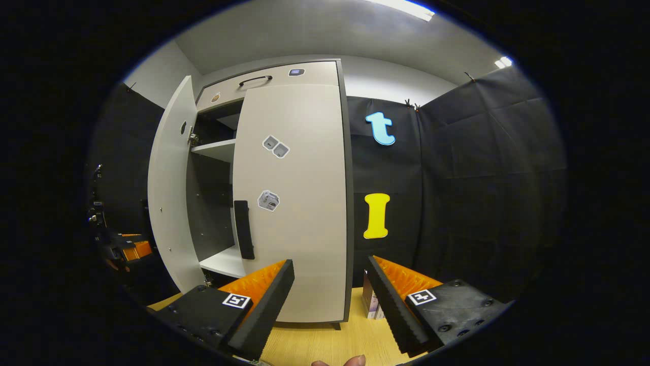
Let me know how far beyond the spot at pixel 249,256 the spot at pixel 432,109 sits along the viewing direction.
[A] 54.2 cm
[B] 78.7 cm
[A]
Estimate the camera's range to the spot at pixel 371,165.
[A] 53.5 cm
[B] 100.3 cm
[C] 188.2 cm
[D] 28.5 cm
[B]
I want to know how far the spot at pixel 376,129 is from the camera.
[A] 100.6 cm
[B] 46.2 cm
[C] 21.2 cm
[A]
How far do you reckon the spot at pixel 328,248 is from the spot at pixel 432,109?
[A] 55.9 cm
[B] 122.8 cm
[B]
